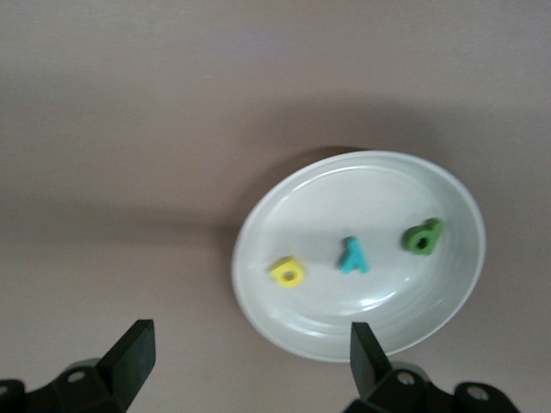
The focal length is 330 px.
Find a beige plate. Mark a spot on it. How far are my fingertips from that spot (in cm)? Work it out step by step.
Where the fingertips would meet: pixel (255, 329), depth ≈ 16.4 cm
Beige plate: pixel (318, 215), depth ≈ 26.7 cm
Forward = object depth − fingertip depth = 26.7 − 16.4 = 10.3 cm
Right of the fingertips ≈ 4.4 cm
Down from the fingertips ≈ -5.4 cm
Straight-line distance = √(forward² + right² + down²) = √(10.3² + 4.4² + (-5.4)²) = 12.4 cm
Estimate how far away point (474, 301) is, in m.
0.314
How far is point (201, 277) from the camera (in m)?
0.295
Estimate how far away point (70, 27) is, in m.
0.214
